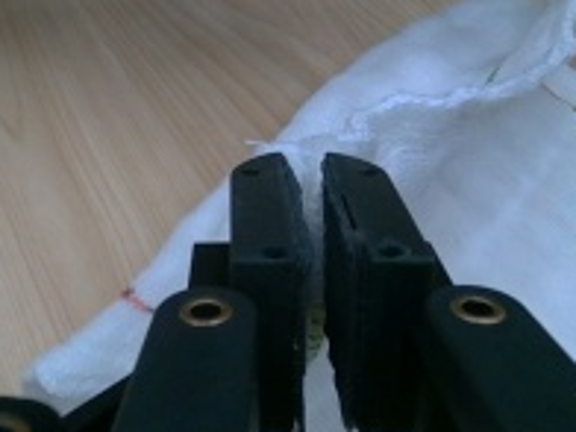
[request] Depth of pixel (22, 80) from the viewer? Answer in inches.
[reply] 9.5 inches.
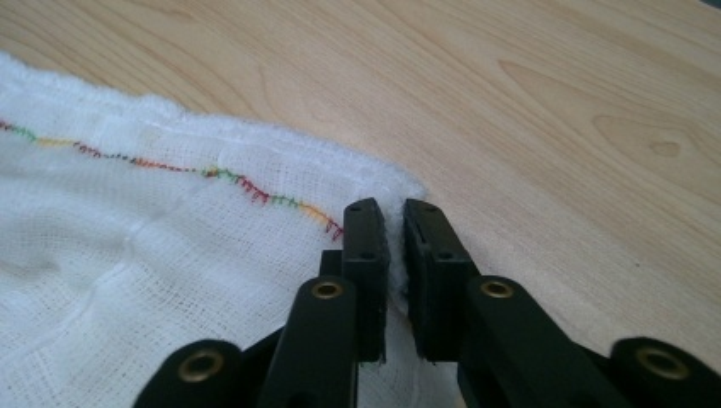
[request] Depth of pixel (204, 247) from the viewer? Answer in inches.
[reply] 3.8 inches.
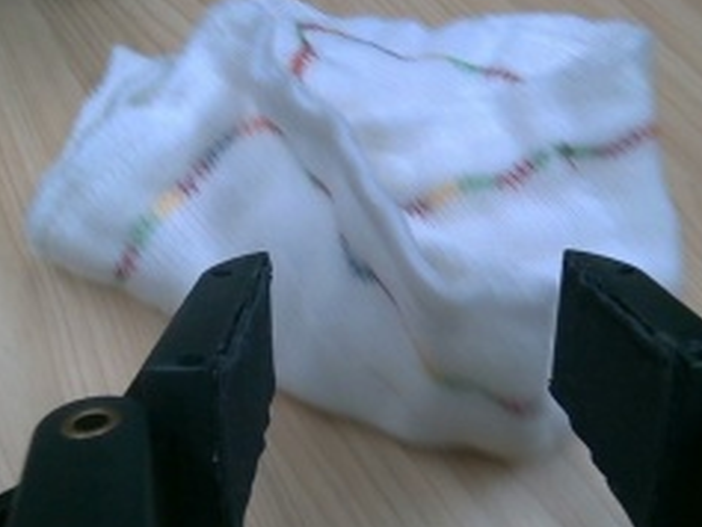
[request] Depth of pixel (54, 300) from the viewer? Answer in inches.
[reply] 7.1 inches.
